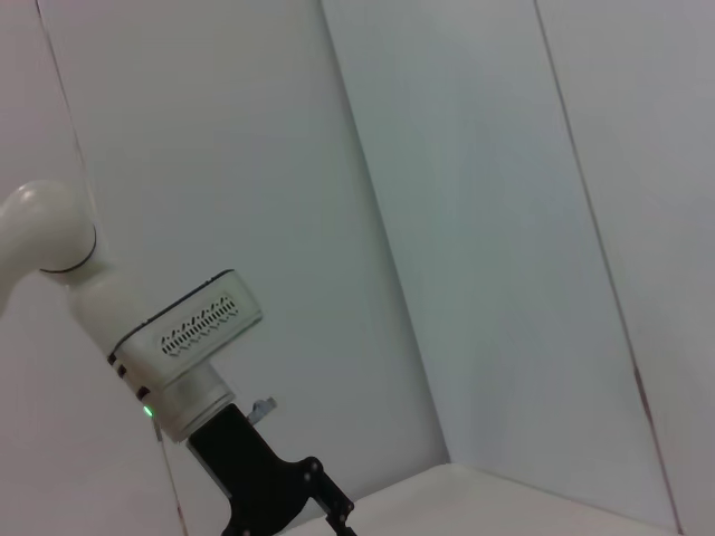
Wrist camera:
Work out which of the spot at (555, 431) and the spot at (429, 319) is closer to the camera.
the spot at (555, 431)

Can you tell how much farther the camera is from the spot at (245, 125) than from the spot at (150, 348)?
40.0 cm

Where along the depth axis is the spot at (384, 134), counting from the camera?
89.4 cm

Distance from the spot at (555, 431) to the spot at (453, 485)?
21.8 cm

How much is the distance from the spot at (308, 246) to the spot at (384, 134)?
18.5 cm

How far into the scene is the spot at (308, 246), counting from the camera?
94.0 cm

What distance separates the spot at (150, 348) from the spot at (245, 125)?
47.5 cm

